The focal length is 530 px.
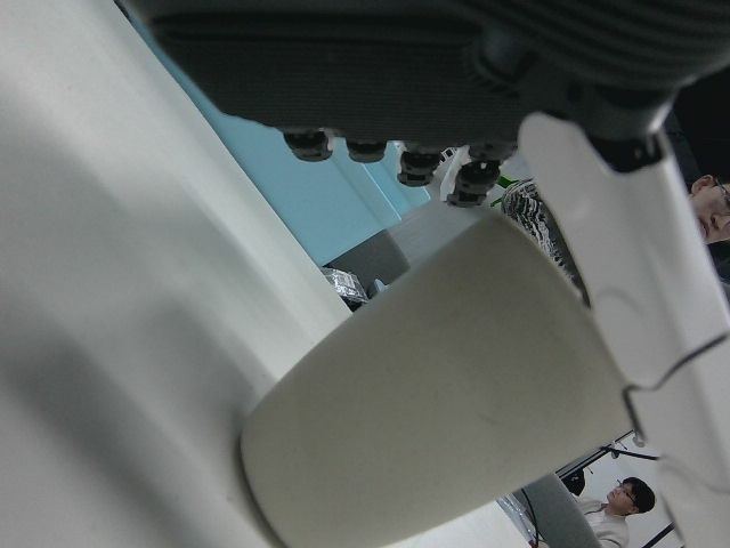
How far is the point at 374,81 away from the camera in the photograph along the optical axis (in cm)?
8.0

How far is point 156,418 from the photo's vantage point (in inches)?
5.56

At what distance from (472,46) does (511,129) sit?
1.8cm

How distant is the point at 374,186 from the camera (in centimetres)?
46.0

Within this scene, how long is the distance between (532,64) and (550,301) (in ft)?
0.198

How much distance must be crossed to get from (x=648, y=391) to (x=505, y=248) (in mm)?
48

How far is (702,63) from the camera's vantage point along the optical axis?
6.2 centimetres

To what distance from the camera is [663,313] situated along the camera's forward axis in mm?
76

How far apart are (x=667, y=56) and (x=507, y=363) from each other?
0.075 m

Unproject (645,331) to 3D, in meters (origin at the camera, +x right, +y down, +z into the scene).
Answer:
(0.042, 0.009, 0.079)

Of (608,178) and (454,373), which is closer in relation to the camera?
(608,178)

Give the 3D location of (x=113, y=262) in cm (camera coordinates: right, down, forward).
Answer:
(-8.2, -0.3, 17.1)

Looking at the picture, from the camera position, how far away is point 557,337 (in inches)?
4.62

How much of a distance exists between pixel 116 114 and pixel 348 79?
221 mm

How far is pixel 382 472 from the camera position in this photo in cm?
13.0

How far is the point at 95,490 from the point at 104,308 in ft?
0.187

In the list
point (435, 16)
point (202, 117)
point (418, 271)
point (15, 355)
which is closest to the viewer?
point (435, 16)

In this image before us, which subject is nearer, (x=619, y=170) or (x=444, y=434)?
(x=619, y=170)

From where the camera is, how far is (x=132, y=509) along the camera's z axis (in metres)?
0.115

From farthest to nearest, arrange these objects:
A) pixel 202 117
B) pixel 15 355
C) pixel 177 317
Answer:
pixel 202 117 > pixel 177 317 > pixel 15 355

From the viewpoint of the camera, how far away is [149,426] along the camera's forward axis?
5.39 inches

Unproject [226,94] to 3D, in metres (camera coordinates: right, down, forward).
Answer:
(-0.023, -0.029, 0.085)

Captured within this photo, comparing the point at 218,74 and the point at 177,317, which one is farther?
the point at 177,317
